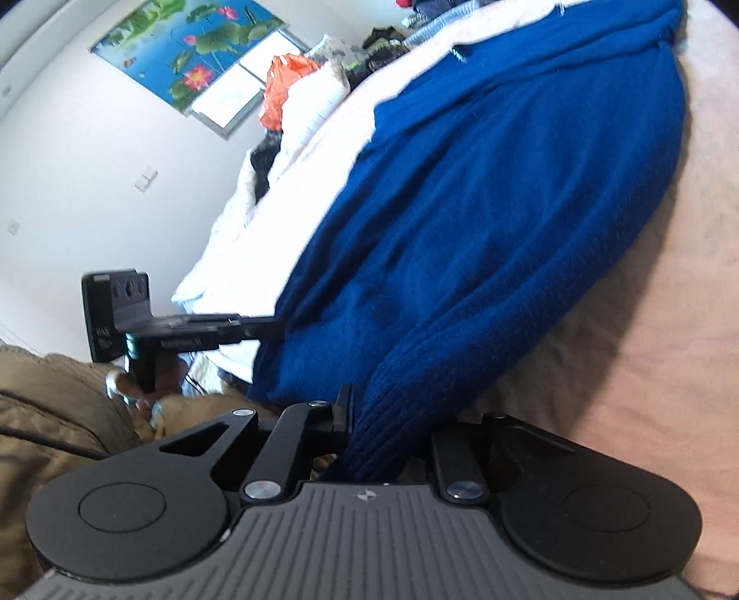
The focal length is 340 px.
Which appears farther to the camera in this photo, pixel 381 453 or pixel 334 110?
pixel 334 110

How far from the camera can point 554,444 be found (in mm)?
67

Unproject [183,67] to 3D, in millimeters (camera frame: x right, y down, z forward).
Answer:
(-1326, -1715, 1731)

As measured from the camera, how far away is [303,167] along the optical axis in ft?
2.414

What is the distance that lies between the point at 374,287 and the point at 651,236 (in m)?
0.157

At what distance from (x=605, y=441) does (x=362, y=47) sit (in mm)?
3024

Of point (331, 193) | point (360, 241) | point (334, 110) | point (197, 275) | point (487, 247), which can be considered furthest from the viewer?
point (197, 275)

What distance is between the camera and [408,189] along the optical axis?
261 millimetres

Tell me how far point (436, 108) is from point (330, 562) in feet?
1.226

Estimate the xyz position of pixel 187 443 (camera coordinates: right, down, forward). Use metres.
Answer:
(-0.043, 0.033, 0.069)

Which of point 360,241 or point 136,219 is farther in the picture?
point 136,219

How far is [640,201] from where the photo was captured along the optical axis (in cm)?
10.5

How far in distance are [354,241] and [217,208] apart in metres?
2.163

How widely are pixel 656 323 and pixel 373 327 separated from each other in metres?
0.130

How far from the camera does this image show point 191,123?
1880 mm

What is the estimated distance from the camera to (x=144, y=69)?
1.578 m

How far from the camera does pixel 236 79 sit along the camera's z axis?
77.69 inches

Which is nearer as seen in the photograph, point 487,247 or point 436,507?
point 436,507

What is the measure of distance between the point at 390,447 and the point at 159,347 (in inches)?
8.76

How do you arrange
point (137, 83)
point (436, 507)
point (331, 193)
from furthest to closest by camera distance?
point (137, 83) > point (331, 193) > point (436, 507)

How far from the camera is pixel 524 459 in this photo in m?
0.062

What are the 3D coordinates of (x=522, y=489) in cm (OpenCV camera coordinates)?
(2.9, 3.4, 5.2)

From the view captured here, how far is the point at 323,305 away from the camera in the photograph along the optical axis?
259 millimetres
